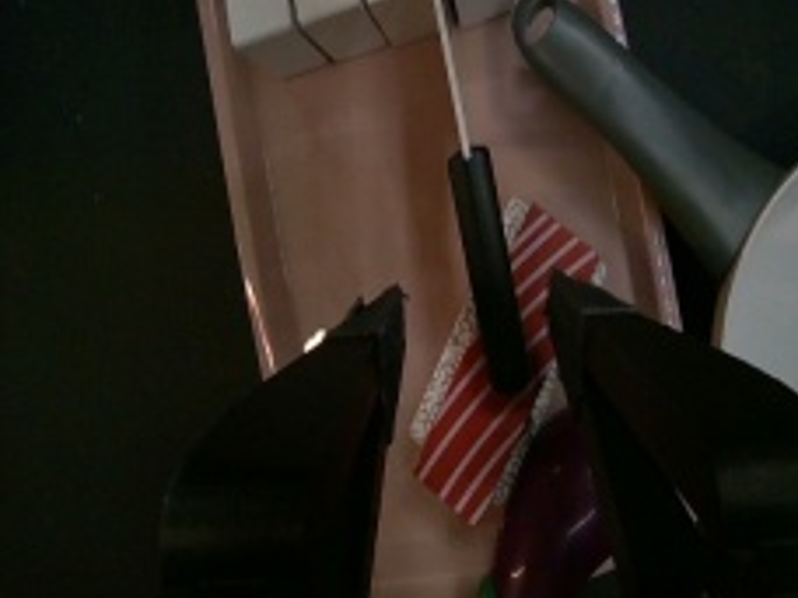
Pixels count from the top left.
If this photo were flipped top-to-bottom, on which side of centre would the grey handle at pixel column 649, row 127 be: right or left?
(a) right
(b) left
a
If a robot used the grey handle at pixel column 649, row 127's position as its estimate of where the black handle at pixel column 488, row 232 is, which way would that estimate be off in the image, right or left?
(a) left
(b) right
b
